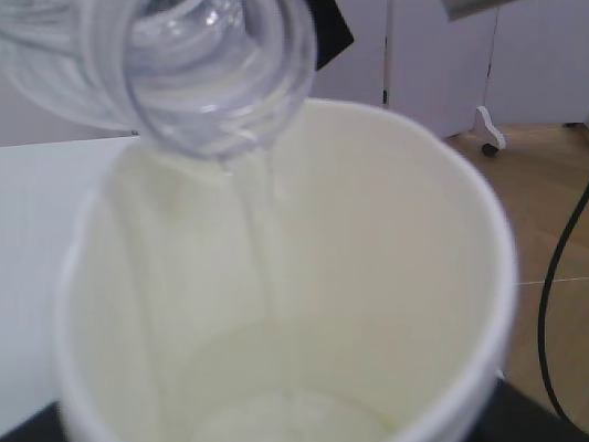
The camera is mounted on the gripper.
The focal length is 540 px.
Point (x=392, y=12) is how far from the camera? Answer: 1.68 m
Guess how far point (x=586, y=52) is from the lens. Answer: 1.98 m
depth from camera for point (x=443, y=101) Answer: 1.95 m
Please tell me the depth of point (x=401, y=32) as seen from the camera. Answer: 1.72 m
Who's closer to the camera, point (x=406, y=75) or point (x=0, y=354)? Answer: point (x=0, y=354)
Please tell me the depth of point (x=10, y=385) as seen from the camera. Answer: 0.31 m
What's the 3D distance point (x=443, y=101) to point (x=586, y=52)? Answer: 0.55 m
